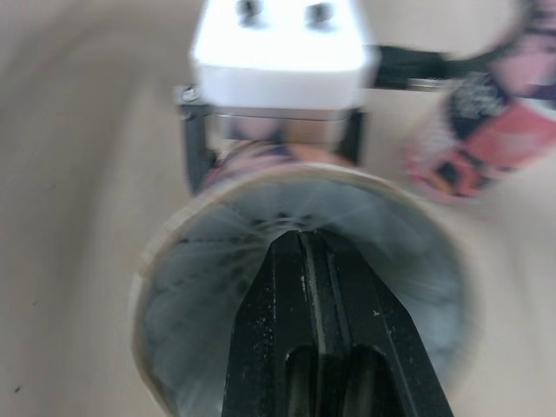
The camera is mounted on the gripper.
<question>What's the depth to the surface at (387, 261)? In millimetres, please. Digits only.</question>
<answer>84</answer>
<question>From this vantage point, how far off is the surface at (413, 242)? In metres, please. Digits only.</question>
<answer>0.078</answer>
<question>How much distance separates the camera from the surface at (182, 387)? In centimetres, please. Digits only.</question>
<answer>7.3</answer>
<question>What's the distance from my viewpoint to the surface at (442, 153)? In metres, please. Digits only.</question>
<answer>0.213</answer>
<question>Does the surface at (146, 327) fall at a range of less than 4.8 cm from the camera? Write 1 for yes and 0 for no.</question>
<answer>0</answer>
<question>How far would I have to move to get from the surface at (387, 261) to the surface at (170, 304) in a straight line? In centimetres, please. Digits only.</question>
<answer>5.2</answer>
